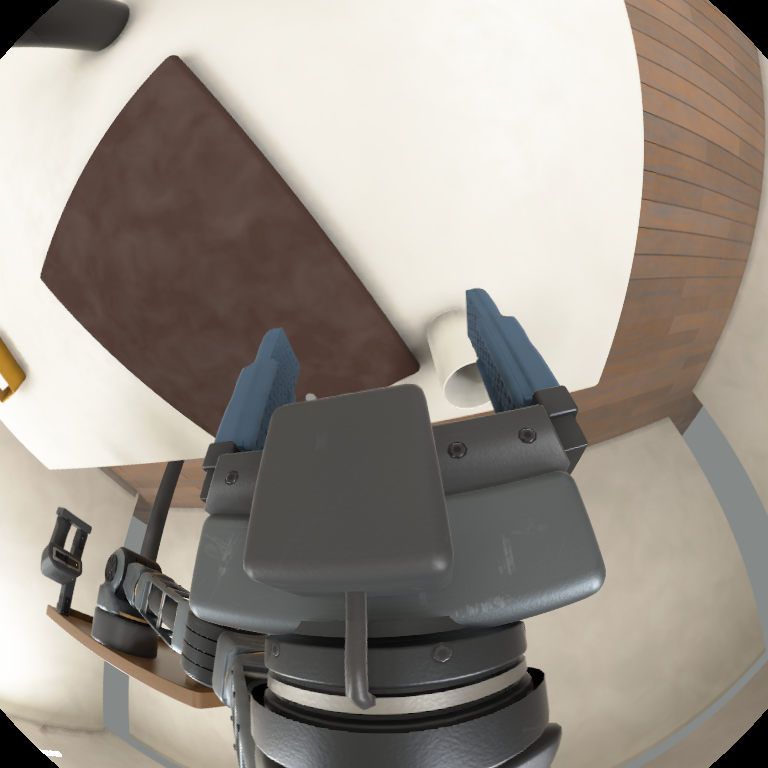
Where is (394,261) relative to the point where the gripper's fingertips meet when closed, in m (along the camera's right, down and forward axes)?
(0.015, -0.101, 0.148)

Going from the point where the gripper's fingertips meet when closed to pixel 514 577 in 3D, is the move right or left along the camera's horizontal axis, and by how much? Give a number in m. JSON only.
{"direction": "right", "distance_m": 0.028}

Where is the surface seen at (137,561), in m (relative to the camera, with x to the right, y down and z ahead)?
(-0.508, 0.366, 0.400)

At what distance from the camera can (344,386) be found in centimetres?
39.6

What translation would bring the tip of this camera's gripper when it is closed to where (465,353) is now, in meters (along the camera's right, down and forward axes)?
(0.083, -0.001, 0.131)

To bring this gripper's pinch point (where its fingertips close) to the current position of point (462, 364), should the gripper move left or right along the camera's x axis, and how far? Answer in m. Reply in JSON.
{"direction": "right", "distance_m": 0.078}

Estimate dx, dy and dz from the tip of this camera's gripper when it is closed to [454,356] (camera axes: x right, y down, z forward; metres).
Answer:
(0.073, 0.002, 0.137)

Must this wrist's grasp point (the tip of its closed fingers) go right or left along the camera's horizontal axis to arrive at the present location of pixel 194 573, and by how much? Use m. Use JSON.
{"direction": "left", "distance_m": 0.043}

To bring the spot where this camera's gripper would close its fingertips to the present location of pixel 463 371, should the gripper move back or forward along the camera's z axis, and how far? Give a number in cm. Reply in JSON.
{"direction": "forward", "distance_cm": 20.6}

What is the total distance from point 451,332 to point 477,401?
0.266 feet

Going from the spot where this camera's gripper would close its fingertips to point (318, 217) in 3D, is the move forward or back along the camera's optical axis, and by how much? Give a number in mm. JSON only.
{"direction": "forward", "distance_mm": 109}

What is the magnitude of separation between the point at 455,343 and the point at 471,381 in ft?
0.21

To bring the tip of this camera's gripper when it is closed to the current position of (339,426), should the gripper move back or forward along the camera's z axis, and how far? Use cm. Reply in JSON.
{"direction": "back", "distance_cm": 10.3}

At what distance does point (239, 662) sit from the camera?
145mm

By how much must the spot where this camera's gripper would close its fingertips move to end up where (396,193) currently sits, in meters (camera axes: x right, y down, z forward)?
(0.016, -0.156, 0.098)

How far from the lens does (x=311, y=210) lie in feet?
0.85

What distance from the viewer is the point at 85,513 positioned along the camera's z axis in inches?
58.74

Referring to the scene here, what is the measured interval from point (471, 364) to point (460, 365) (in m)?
0.09

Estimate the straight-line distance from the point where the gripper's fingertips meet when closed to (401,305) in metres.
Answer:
0.20

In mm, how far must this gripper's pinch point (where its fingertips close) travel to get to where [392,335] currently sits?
196
